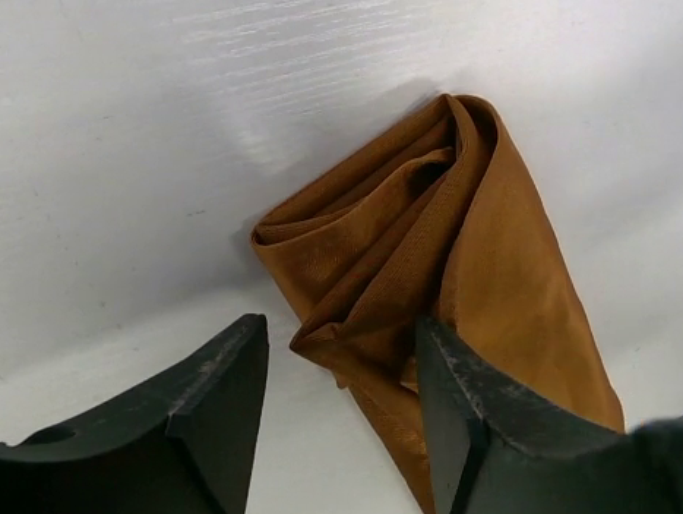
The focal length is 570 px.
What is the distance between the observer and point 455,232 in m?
0.159

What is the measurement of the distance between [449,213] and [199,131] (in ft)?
0.227

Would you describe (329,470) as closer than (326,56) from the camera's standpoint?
No

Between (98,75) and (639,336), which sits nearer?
(98,75)

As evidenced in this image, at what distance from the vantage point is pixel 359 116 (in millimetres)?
164

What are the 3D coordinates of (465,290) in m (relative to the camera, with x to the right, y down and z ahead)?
(0.036, 0.010, 0.164)

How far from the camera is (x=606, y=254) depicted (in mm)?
240

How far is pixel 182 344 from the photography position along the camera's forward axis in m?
0.171

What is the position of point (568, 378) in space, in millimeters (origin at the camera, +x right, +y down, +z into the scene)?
(87, 47, 216)

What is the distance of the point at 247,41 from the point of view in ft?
0.468

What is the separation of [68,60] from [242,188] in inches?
2.01

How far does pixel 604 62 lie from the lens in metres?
0.196

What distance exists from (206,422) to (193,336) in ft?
0.262

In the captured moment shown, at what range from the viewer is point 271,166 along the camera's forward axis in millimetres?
159

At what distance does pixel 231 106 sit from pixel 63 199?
47 mm

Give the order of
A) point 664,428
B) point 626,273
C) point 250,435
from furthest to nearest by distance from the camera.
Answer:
point 626,273 > point 250,435 > point 664,428

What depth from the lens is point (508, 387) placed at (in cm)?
9.3

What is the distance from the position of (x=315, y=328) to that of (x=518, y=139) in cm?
9.7

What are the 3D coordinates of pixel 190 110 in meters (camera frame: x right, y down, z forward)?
(-0.037, -0.036, 0.144)

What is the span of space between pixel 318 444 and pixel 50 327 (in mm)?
105

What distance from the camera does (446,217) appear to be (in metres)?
0.156

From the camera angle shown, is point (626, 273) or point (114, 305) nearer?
point (114, 305)

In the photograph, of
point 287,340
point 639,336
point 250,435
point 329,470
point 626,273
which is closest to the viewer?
point 250,435
